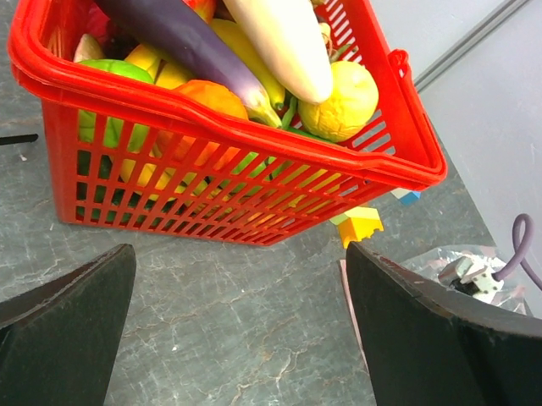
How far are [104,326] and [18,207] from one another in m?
0.308

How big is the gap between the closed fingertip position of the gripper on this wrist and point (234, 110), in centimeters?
15.3

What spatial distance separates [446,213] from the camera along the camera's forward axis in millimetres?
764

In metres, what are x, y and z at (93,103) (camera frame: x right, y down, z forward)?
(-0.091, -0.051, 0.181)

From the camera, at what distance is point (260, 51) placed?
1.051ft

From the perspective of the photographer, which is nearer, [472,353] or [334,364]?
[472,353]

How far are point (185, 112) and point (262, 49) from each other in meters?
0.155

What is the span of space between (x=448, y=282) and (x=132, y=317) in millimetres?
315

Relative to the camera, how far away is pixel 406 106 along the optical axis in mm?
350

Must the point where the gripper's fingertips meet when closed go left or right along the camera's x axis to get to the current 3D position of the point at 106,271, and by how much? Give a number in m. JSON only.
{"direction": "left", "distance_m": 0.039}

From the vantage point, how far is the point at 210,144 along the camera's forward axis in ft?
0.820

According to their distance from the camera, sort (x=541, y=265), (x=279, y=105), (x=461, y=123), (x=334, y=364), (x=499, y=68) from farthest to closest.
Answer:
(x=461, y=123) → (x=499, y=68) → (x=541, y=265) → (x=334, y=364) → (x=279, y=105)

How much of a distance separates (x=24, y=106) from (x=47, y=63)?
300mm

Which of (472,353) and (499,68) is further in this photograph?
(499,68)

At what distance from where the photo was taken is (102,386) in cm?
11.0

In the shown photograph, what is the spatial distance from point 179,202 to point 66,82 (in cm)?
17.0

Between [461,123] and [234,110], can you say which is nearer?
[234,110]

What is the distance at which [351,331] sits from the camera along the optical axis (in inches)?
19.41

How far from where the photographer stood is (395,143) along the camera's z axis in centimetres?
34.9

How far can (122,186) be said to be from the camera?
0.950ft

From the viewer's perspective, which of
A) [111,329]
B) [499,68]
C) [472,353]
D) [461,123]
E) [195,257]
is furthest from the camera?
[461,123]

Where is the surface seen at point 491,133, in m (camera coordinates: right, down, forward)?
(0.498, -0.158, 0.865)

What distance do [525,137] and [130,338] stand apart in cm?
86.3

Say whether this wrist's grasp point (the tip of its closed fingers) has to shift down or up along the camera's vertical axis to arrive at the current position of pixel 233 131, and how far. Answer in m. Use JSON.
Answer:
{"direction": "up", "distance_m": 0.060}

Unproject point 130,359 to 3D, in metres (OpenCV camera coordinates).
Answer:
(-0.133, 0.149, 0.336)

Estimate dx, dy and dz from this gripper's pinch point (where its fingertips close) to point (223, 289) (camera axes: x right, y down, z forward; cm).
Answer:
(-4.2, 8.2, 27.3)

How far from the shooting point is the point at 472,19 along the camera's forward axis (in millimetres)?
859
